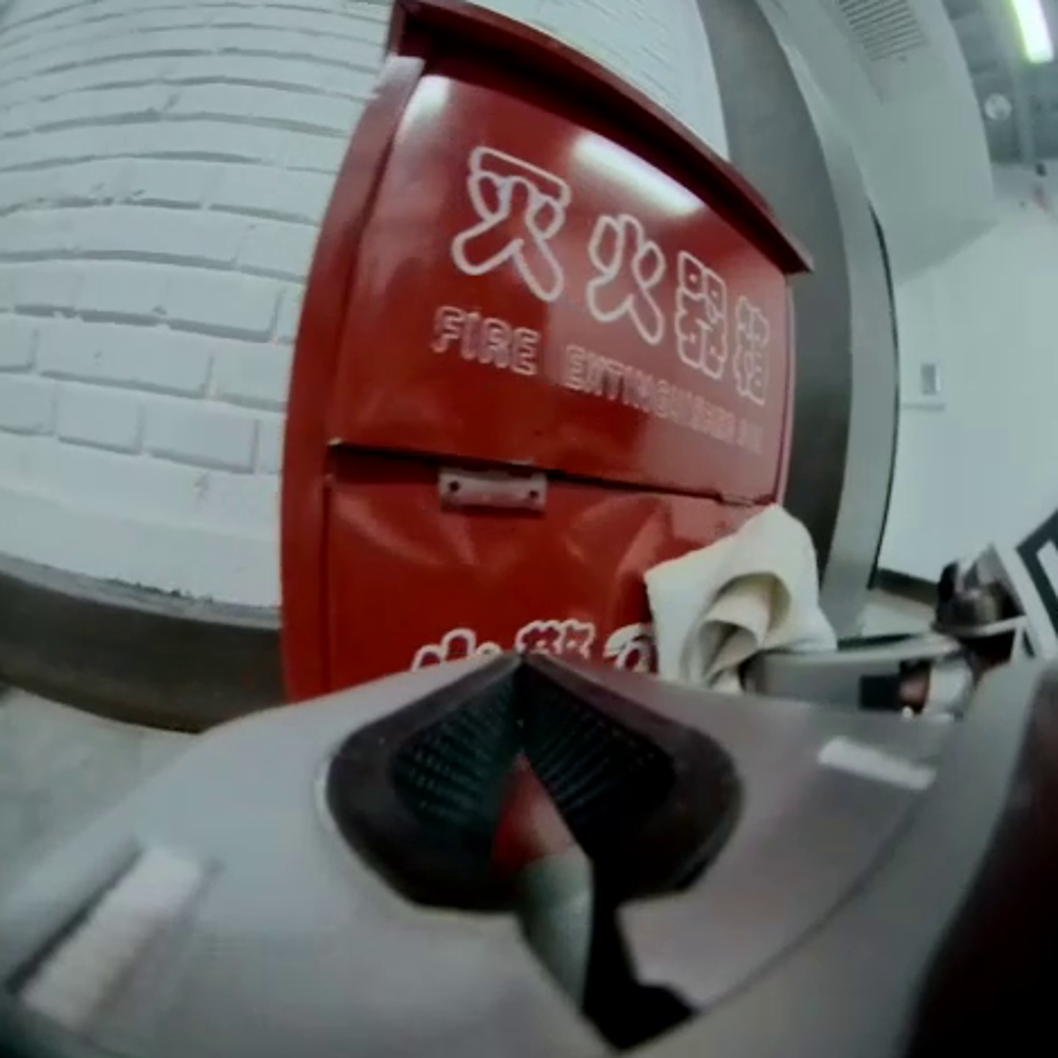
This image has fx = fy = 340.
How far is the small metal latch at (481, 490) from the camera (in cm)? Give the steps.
Actual span ≈ 4.5 cm
Opposite edges: (438, 488), (546, 493)
Span in pixels = √((546 - 438)² + (493 - 488)²) = 108 px
Depth = focal length × actual span / span in pixels = 340 × 4.5 / 108 = 14.2 cm
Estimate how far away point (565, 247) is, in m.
0.129
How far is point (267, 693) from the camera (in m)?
0.274
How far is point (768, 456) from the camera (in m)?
0.221
